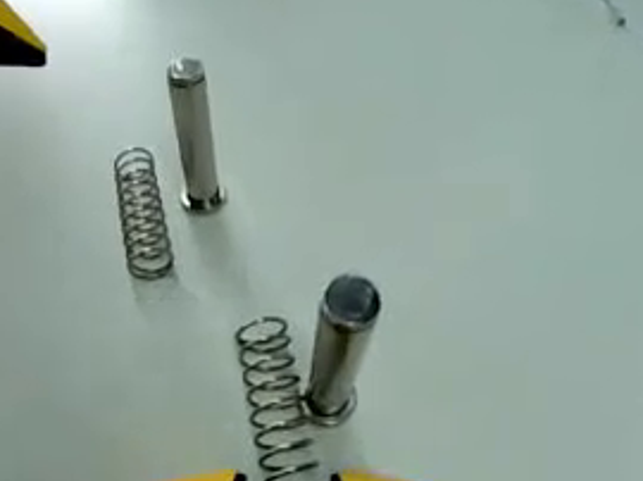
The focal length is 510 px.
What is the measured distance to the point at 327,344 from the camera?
0.103m

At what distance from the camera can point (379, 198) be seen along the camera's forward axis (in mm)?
190

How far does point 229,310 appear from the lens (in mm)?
157

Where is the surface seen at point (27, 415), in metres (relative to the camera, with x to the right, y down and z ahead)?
(-0.089, 0.054, 0.127)

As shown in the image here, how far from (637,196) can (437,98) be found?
0.109 metres

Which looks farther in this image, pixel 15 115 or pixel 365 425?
pixel 15 115

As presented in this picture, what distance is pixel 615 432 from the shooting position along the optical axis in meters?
0.137

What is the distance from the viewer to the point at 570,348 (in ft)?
0.509

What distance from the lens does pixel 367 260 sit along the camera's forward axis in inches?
6.77

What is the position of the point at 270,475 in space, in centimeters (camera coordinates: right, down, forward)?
(-1.3, 6.4, 12.6)

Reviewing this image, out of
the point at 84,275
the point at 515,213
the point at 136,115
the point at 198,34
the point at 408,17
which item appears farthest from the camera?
the point at 408,17

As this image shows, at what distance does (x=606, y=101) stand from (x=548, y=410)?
197mm

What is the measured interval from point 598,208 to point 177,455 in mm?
192

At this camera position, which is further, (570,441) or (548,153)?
(548,153)

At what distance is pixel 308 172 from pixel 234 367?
8.5 cm

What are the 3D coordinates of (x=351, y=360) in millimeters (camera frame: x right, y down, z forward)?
(7, 26, 106)

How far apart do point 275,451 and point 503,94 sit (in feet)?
0.672

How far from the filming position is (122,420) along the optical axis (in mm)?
131

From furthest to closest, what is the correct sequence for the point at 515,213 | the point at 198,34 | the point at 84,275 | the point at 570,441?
1. the point at 198,34
2. the point at 515,213
3. the point at 84,275
4. the point at 570,441

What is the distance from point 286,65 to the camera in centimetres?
24.1

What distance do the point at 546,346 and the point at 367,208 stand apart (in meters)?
0.082

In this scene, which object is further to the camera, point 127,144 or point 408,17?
point 408,17

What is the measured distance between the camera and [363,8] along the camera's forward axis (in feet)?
0.944
